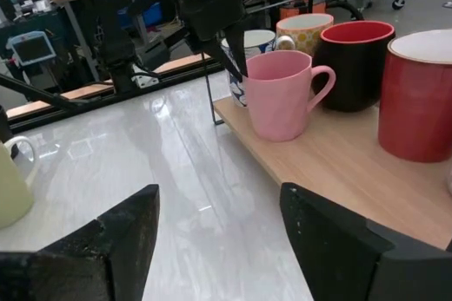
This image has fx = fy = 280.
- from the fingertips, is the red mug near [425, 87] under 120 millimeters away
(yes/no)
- no
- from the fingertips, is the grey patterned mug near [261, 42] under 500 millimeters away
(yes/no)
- yes
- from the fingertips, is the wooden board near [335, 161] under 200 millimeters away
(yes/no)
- no
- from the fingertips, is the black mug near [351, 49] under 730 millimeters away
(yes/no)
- yes
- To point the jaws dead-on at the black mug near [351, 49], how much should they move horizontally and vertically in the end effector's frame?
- 177 millimeters right / 47 millimeters up
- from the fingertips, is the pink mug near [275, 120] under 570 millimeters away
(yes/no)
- yes
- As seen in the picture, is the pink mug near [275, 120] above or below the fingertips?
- above
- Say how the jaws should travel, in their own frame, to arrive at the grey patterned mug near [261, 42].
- 86 millimeters right / 55 millimeters up / 327 millimeters forward
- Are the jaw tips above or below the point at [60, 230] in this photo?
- above
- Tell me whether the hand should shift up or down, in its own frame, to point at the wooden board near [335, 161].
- down
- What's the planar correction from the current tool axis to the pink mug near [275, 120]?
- 96 millimeters right / 39 millimeters down
